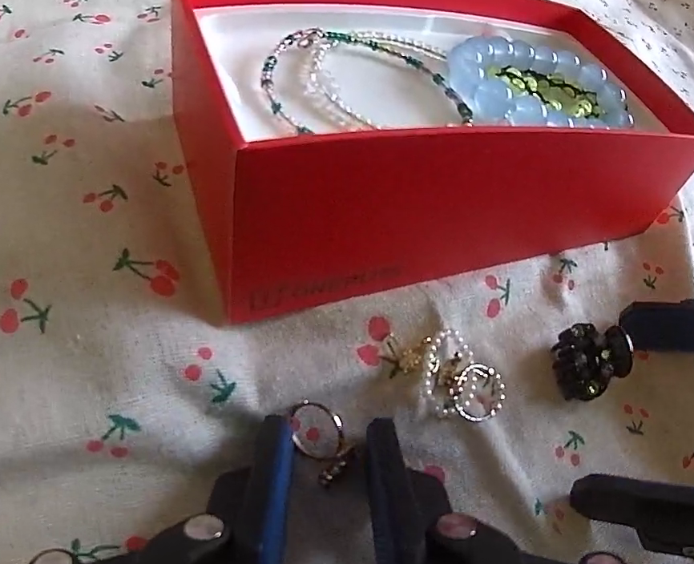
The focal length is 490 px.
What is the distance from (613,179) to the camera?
0.14 m

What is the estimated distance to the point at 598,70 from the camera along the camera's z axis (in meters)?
0.16

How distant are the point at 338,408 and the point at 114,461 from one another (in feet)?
0.18

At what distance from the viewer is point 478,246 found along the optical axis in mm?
140

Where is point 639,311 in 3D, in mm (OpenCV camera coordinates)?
(102, 9, 150)

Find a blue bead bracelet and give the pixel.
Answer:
(539, 83)

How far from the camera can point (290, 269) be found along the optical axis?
0.11 metres

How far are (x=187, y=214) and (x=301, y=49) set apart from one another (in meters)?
0.06

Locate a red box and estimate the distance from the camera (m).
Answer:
(427, 207), 0.114 m

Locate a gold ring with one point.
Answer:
(316, 428)

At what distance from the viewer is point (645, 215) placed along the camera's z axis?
0.17m

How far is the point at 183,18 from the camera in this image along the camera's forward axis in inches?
4.33

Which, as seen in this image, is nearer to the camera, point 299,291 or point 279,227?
point 279,227

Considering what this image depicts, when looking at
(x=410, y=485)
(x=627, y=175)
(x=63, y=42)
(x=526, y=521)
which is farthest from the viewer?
(x=63, y=42)

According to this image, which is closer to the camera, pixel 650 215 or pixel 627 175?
pixel 627 175

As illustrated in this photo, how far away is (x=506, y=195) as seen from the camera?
0.401 feet

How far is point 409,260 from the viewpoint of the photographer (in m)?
0.13

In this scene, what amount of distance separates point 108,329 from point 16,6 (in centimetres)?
19.8

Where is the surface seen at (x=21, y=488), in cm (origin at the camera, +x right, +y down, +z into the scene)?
(-7.1, 4.4, 8.4)

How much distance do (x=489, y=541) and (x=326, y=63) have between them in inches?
5.13
